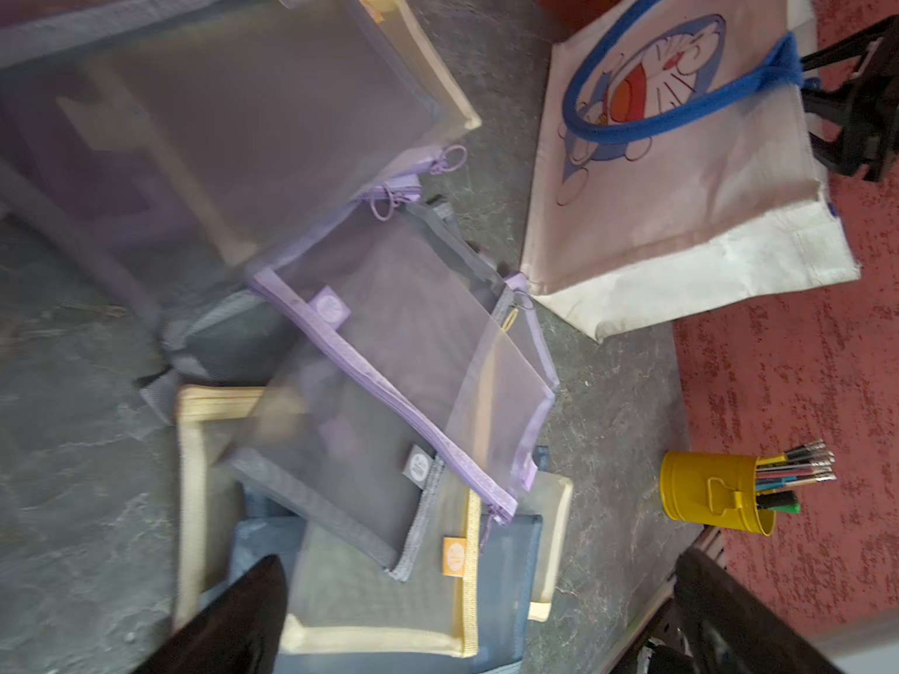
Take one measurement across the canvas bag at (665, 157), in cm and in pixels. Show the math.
Physical span ~ 24.3 cm
Opposite edges: (532, 189), (805, 125)
Span in pixels = sqrt((805 - 532)**2 + (189 - 125)**2) = 280 px
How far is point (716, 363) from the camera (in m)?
0.668
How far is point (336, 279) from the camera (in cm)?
26.7
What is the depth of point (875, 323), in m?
0.525
